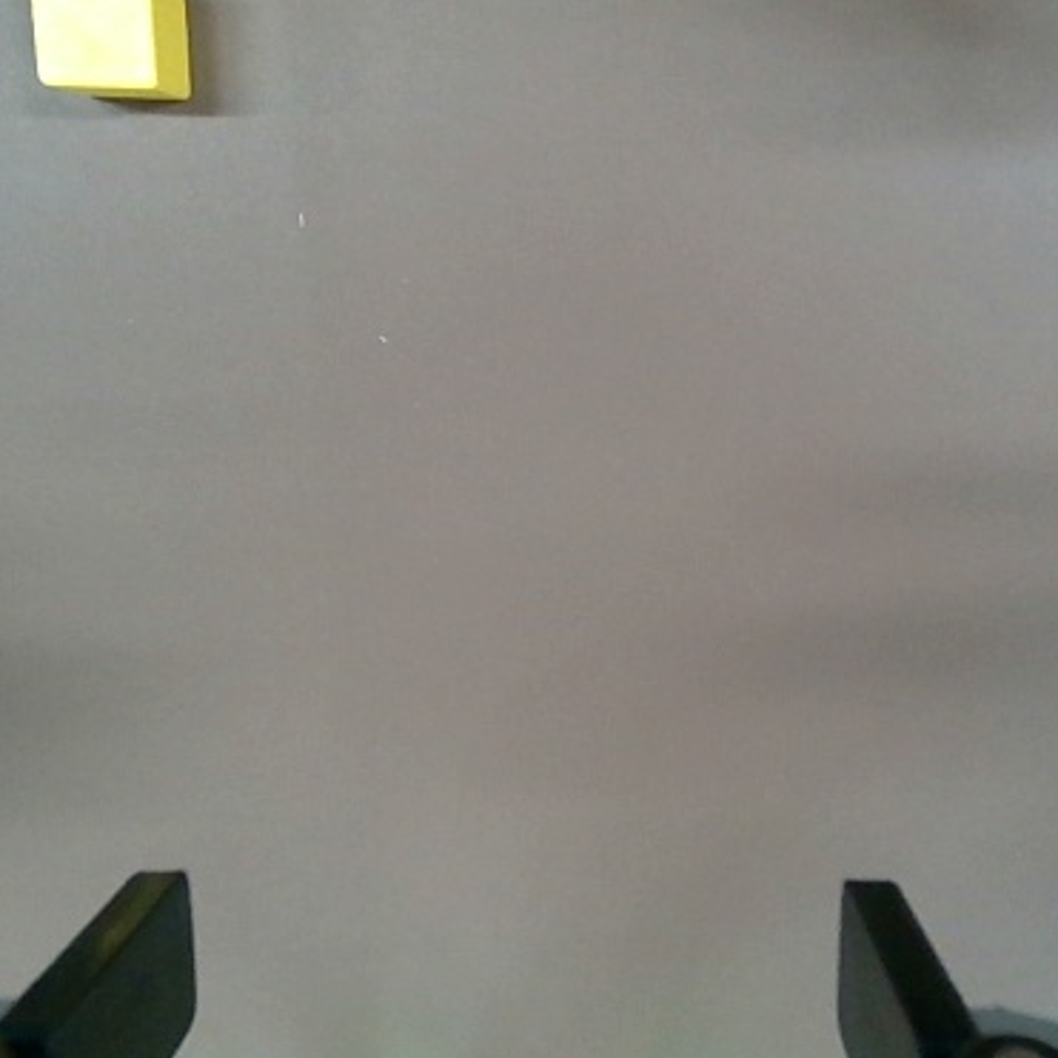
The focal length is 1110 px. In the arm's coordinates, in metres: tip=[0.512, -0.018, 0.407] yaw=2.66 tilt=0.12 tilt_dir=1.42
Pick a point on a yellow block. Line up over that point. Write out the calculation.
Yellow block: pixel (109, 15)
Where the gripper would land: (539, 442)
Gap right in the picture ~ -0.174 m
Gap up in the picture ~ 0.193 m
Picture right, in the arm's axes = (cos(yaw), sin(yaw)) = (cos(2.66), sin(2.66)) = (-0.886, 0.463)
Picture up, in the arm's axes = (-sin(yaw), cos(yaw)) = (-0.463, -0.886)
Move = gap right * picture right + gap up * picture up = -0.174 * (-0.886, 0.463) + 0.193 * (-0.463, -0.886) = (0.065, -0.252) m
Target = tip + move = (0.512, -0.018) + (0.065, -0.252) = (0.577, -0.270) m
Length of the move = sqrt(0.065**2 + (-0.252)**2) = 0.260 m
Lined up to begin with (within 0.02 m)? 0.260 >= 0.02, so no
